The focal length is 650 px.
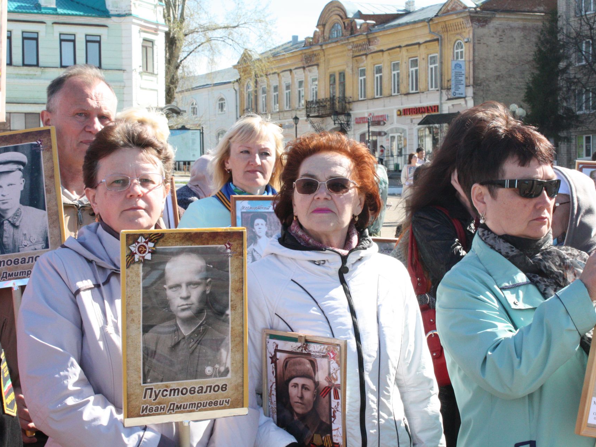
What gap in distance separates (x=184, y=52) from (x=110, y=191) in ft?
102

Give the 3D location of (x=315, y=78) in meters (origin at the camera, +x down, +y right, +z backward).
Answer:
(-10.73, 1.26, -48.02)

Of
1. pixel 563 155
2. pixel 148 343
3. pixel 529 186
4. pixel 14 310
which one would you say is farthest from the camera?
pixel 563 155

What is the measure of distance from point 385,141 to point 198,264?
133 ft

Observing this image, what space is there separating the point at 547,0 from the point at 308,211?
133 ft

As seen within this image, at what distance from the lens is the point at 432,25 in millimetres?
37682

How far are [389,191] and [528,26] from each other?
50.0 ft

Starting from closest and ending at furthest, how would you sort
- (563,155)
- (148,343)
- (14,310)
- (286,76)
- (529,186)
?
1. (148,343)
2. (529,186)
3. (14,310)
4. (563,155)
5. (286,76)

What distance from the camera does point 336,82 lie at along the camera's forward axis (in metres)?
46.0

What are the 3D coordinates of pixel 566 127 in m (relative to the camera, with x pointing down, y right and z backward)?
(-4.96, 13.96, -33.66)

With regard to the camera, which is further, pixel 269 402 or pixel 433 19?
pixel 433 19

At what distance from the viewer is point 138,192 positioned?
8.28ft

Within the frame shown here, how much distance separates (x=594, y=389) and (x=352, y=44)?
4386cm

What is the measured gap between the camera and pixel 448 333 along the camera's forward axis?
230 cm

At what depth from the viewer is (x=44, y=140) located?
3.13 meters

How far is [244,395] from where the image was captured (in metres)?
2.04

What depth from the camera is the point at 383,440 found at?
8.03 feet

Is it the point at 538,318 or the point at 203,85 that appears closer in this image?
the point at 538,318

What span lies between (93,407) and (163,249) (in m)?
0.60

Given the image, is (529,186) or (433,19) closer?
(529,186)

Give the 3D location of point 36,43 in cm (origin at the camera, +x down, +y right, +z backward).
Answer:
(-887, -1284, -3212)

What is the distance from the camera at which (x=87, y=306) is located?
7.52 ft

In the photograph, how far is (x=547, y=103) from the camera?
111ft
